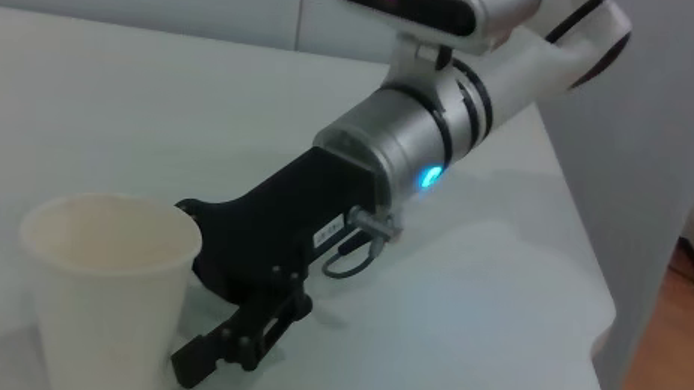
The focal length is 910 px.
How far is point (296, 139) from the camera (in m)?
0.69
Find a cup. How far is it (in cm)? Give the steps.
Location: (108, 305)
Edges: (36, 306), (181, 306)
Span in pixels = 181 − 36 = 145 px
Physical span ≈ 6.1 cm
Depth = focal length × physical span / span in pixels = 910 × 6.1 / 145 = 38.3 cm
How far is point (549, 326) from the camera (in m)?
0.51
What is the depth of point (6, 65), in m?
0.76
